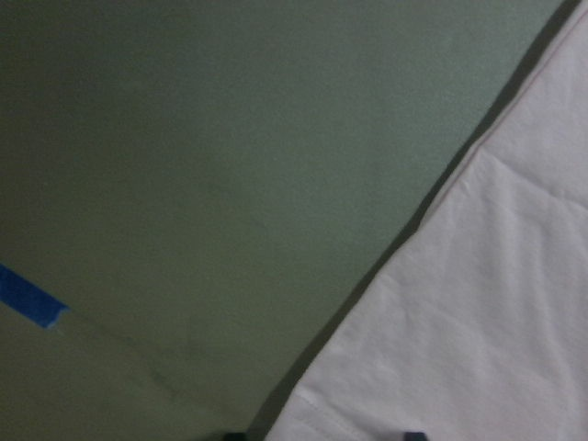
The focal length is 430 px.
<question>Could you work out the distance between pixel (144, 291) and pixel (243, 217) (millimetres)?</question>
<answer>Estimated: 42 mm.</answer>
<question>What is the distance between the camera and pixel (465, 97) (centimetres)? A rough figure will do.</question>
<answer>About 16 cm.</answer>
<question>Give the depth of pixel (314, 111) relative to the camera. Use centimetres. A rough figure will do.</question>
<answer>Pixel (314, 111) sits about 15 cm away.</answer>
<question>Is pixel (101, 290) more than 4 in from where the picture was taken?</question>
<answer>yes</answer>
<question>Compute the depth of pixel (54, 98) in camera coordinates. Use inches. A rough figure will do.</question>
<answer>I'd estimate 6 in.</answer>
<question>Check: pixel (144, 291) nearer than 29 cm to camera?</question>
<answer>yes</answer>
